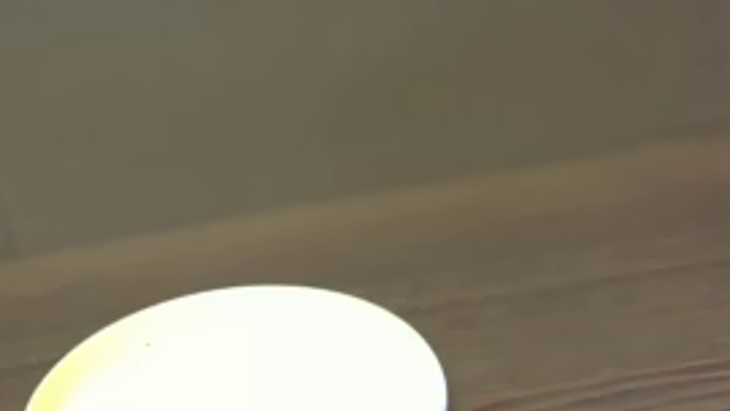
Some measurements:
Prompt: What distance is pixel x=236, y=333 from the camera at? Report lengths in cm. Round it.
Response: Roughly 44 centimeters.

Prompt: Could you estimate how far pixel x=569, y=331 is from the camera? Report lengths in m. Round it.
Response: Roughly 0.46 meters.

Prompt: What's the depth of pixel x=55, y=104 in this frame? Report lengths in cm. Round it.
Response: Roughly 58 centimeters.

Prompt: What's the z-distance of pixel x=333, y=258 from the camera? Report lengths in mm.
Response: Roughly 550 millimeters.

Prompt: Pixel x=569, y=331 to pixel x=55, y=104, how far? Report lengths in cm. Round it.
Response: Roughly 36 centimeters.

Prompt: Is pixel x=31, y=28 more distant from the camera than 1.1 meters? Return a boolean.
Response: False

